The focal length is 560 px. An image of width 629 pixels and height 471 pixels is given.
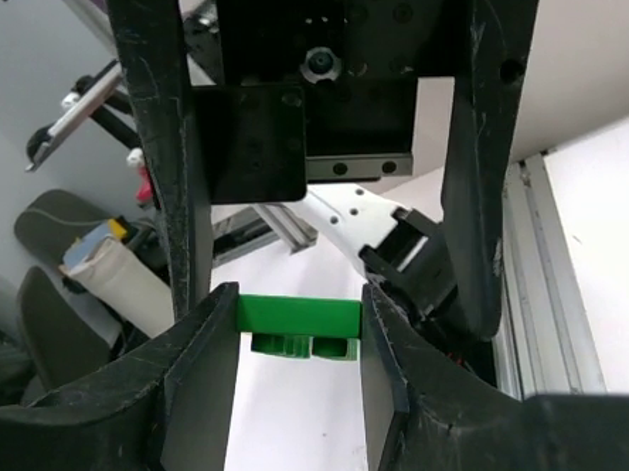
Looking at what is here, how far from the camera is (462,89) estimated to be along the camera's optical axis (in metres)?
0.177

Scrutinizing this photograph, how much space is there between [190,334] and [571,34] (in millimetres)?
667

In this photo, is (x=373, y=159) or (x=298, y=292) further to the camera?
(x=298, y=292)

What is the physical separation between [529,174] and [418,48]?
54.5cm

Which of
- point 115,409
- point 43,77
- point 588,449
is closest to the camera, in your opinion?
point 588,449

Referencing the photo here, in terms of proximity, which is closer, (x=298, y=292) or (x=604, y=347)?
(x=604, y=347)

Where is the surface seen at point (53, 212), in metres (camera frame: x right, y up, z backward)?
(-1.241, 0.108, -2.642)

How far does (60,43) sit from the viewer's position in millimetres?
2170

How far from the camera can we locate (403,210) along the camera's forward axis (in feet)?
1.592

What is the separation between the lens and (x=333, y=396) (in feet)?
2.003

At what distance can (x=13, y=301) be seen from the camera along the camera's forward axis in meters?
2.682

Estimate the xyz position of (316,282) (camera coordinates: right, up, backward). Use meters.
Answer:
(0.003, -0.065, -0.783)

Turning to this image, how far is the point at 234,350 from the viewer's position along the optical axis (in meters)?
0.135

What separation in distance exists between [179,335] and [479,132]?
0.110 metres

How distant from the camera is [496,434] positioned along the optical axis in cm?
4.2

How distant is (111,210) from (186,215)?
275.7 cm

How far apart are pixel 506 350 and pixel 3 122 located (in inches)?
95.41

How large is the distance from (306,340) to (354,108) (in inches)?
4.20

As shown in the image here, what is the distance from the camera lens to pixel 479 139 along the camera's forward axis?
16.7 cm

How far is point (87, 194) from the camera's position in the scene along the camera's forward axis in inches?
105.93

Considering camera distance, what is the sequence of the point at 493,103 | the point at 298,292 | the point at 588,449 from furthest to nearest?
the point at 298,292, the point at 493,103, the point at 588,449

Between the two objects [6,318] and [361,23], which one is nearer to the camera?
[361,23]

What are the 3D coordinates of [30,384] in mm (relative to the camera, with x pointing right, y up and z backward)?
(-1421, -744, -2790)
